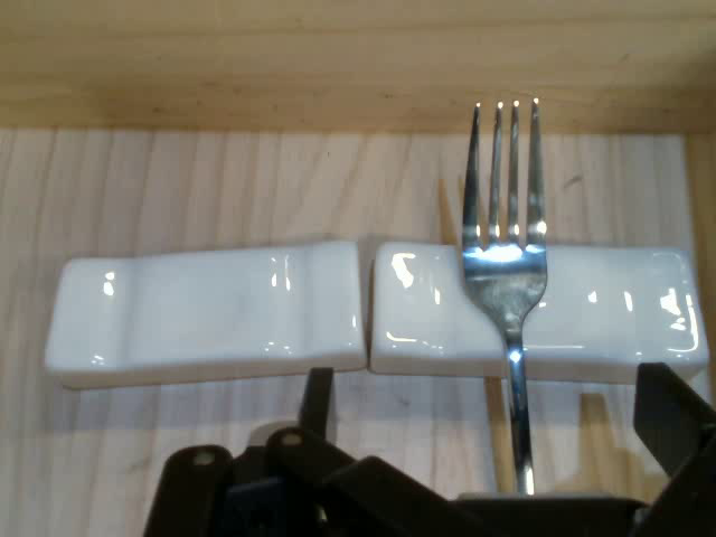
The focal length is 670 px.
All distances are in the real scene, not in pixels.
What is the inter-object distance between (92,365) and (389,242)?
0.360ft

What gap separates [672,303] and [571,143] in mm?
73

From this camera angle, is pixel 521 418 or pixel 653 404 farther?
pixel 521 418

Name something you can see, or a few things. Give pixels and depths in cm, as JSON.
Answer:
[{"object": "fork", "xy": [507, 270], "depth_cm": 21.7}]

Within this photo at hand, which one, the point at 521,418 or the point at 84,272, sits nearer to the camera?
the point at 521,418

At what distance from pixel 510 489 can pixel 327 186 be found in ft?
0.411

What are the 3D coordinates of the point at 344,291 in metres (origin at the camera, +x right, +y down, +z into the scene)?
(-0.005, 0.008, 0.225)

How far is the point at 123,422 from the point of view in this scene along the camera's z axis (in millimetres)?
234

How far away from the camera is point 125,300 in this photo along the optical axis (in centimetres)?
22.8

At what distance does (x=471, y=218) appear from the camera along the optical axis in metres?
0.221

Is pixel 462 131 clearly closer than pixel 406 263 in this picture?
No

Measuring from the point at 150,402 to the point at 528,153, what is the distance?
159 mm

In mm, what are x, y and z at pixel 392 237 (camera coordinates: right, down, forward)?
(12, -11, 249)

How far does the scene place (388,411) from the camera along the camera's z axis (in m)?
0.230

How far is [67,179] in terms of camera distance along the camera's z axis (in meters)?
0.265

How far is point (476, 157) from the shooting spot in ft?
0.721

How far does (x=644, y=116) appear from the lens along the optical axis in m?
0.245

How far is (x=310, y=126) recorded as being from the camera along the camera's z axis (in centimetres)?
26.1
